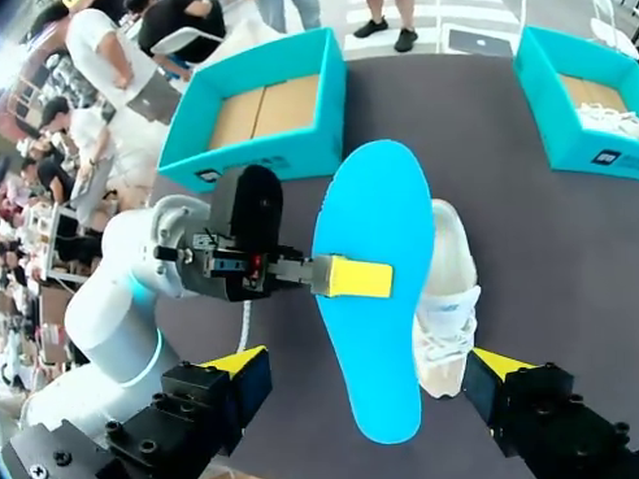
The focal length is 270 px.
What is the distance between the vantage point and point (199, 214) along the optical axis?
0.250m

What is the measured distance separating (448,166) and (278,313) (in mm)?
403

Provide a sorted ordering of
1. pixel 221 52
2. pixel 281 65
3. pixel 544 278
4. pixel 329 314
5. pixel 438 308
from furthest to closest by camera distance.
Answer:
pixel 221 52 > pixel 281 65 > pixel 544 278 > pixel 438 308 > pixel 329 314

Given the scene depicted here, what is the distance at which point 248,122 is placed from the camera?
0.612 metres

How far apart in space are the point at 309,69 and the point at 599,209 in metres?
0.704

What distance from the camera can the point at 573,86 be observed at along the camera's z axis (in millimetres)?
364

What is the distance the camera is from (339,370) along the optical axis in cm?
41.9

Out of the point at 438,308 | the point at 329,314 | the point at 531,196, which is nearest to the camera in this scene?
the point at 329,314

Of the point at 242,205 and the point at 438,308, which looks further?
the point at 438,308

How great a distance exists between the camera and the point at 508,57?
1.458ft

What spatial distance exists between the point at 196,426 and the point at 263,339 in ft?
1.486

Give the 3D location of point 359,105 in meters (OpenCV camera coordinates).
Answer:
(0.074, -0.284, 0.527)

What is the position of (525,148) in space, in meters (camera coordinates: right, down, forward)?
(0.380, -0.183, 0.391)

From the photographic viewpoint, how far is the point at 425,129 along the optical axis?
1.532 ft

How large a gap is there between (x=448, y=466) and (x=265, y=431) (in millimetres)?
351

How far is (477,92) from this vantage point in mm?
449

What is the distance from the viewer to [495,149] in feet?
1.351

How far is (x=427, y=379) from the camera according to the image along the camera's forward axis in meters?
0.313

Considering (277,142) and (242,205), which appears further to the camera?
(277,142)

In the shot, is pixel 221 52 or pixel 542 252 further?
pixel 221 52

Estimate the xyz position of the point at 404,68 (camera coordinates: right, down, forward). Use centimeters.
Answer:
(17.6, -40.0, 52.0)

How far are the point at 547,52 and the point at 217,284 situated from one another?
0.757 m

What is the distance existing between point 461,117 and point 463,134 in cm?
4.4
